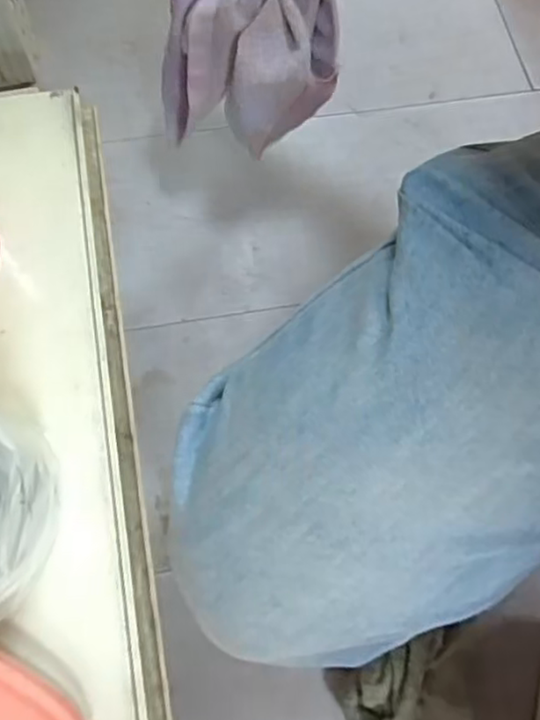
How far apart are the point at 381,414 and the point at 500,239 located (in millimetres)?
110

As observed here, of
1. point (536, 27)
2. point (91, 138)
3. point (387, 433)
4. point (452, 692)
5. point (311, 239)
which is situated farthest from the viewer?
point (536, 27)

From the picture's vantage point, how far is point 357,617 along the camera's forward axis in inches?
14.62

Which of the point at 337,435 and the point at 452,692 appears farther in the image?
the point at 452,692

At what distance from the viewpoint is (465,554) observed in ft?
1.187

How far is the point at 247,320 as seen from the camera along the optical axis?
629mm

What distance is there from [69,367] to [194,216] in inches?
9.46

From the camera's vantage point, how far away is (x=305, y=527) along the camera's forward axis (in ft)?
1.148

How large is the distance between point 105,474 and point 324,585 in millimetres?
169

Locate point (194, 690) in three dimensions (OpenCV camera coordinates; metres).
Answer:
(-0.062, 0.243, 0.578)

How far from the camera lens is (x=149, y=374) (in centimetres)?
60.9

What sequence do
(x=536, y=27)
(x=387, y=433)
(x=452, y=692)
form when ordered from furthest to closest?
(x=536, y=27) → (x=452, y=692) → (x=387, y=433)

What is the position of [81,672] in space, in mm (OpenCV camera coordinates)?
(-115, 178, 439)

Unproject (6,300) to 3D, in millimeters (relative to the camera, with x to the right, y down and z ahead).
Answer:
(-193, -46, 464)

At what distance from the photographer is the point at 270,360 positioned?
1.281 feet

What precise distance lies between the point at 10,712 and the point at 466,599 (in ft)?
0.851

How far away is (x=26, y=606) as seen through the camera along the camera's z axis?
0.437 meters

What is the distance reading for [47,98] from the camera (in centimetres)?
48.6

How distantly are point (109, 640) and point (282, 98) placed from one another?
0.393m

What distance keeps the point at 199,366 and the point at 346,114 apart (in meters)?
0.322

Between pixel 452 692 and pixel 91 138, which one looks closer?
pixel 91 138

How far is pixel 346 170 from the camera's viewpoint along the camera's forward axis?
0.674 meters

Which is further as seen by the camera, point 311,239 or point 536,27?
point 536,27
